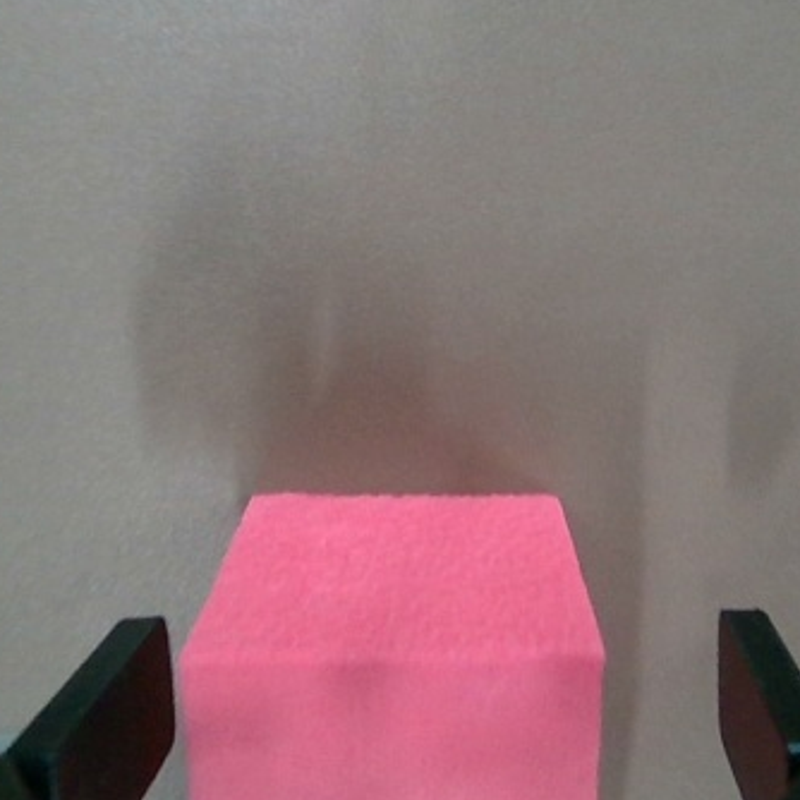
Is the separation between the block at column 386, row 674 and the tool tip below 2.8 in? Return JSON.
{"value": true}

